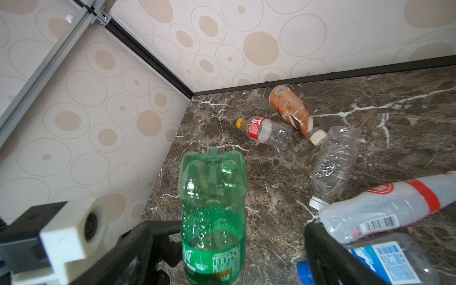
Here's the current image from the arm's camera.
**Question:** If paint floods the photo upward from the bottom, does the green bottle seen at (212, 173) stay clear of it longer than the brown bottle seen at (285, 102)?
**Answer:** no

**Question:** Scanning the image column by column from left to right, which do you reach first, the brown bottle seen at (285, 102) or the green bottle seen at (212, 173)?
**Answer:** the green bottle

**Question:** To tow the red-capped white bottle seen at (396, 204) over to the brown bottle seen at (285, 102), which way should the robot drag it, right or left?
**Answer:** left

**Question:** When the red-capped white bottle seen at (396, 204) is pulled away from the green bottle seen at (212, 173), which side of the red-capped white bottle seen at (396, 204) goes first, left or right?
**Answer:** right

